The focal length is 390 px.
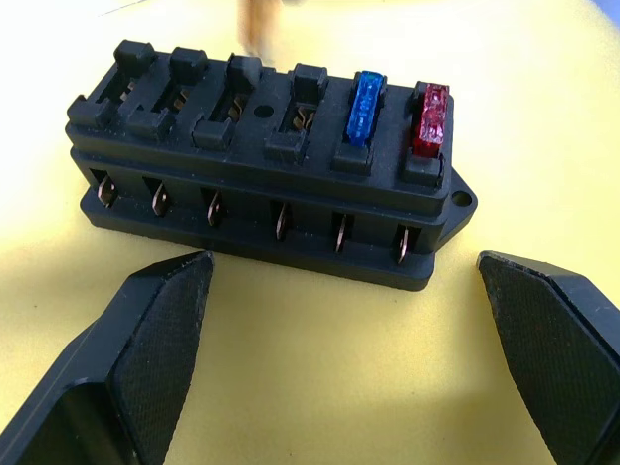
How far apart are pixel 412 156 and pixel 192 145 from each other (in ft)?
0.157

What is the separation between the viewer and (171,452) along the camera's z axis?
0.267 ft

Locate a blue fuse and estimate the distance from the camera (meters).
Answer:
(366, 104), 0.084 meters

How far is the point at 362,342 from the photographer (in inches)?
3.72

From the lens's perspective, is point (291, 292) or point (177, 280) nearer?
point (177, 280)

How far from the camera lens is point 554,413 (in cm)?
7.0

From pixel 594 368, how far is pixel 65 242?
0.124 metres

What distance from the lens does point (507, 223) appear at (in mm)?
111

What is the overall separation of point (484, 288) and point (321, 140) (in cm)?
5.7

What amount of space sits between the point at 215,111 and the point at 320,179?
0.105ft

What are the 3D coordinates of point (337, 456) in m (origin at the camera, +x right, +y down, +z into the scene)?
(0.006, 0.047, 0.082)

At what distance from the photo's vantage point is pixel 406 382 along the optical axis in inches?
3.52

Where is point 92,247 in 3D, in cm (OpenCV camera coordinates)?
(-6.0, 0.4, 10.8)

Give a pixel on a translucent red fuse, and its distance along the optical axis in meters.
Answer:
[429,118], 0.082 meters

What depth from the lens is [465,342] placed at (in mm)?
94

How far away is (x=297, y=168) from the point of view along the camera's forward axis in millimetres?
84

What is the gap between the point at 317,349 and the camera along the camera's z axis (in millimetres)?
93
